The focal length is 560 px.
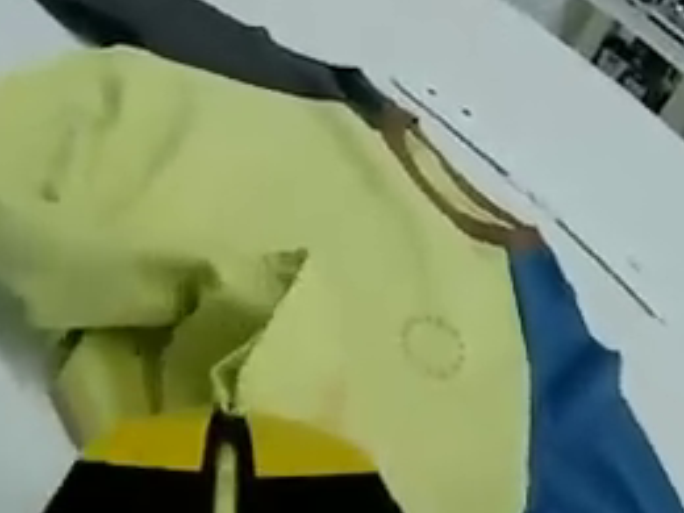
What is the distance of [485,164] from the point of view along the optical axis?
41.3 cm

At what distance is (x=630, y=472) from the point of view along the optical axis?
0.841 ft

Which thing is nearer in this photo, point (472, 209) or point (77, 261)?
point (77, 261)

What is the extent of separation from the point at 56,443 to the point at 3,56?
23.3 cm

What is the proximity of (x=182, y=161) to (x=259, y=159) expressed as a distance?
4.6 centimetres

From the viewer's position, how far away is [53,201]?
0.662 ft

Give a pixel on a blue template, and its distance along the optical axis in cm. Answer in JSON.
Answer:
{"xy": [611, 503], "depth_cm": 23.7}

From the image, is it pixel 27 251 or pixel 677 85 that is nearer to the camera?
pixel 27 251

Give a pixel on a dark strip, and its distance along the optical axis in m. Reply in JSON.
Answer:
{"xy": [111, 3], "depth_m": 0.345}

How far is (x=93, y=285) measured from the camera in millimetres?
166

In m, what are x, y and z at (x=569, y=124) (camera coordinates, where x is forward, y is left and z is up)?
(0.575, -0.259, 0.132)

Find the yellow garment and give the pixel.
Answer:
(243, 240)

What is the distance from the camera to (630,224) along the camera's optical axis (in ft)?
1.520

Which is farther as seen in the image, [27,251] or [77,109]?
[77,109]

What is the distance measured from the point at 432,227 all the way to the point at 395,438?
0.439ft

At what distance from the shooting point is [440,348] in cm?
25.5

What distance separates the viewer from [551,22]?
6.590 feet

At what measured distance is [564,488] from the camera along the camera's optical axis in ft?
0.763

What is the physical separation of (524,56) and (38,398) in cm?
70.7

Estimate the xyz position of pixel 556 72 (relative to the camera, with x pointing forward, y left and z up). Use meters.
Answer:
(0.707, -0.308, 0.237)
